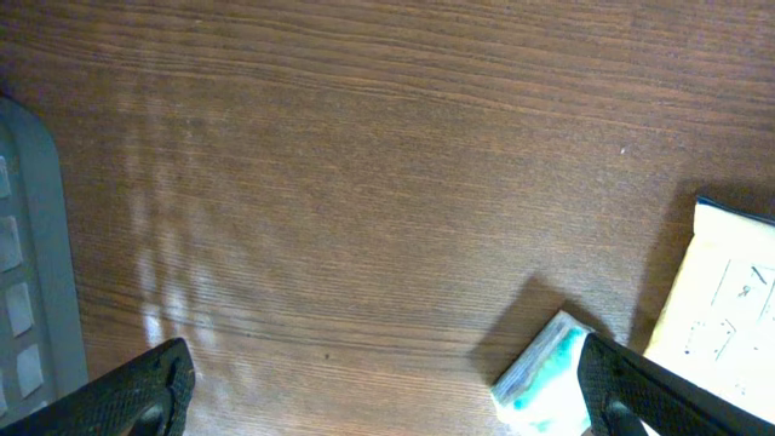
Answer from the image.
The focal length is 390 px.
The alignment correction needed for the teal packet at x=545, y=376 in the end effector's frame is 3.8 inches right and 4.7 inches down.
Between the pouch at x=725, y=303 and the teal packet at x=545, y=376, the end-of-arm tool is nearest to the teal packet.
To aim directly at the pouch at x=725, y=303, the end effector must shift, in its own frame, down.
